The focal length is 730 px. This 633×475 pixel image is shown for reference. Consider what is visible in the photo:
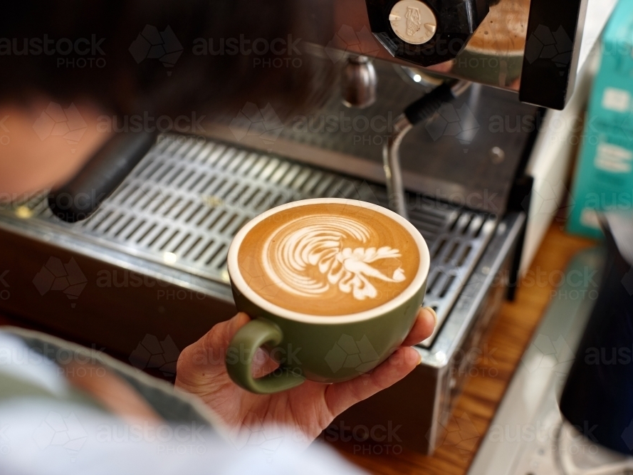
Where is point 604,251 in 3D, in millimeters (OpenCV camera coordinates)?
(304, 15, 771)

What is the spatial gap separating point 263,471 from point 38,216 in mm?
705

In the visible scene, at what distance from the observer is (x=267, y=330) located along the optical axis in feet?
1.35

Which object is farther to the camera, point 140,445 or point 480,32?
point 480,32

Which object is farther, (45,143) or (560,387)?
(45,143)

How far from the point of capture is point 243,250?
18.8 inches

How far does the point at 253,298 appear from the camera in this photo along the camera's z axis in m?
0.43

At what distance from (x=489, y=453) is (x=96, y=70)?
0.77 metres

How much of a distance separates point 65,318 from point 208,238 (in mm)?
187

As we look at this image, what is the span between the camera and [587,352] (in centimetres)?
76

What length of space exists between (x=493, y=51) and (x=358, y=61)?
18cm

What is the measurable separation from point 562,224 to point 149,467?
1.02 m

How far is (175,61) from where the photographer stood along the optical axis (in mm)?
1041

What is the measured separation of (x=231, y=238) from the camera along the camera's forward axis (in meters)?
0.85

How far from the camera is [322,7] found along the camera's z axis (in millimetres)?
603

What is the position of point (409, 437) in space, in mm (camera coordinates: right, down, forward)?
(98, 211, 769)

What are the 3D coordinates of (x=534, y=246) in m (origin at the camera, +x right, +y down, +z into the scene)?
(0.31, 0.01, 1.04)

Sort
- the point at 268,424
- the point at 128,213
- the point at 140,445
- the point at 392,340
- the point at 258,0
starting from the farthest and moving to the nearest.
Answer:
1. the point at 128,213
2. the point at 258,0
3. the point at 268,424
4. the point at 392,340
5. the point at 140,445

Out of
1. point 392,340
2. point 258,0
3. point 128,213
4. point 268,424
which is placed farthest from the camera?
point 128,213

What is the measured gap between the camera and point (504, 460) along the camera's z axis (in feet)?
2.52

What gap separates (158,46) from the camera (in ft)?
3.42

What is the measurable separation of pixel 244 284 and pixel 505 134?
20.2 inches
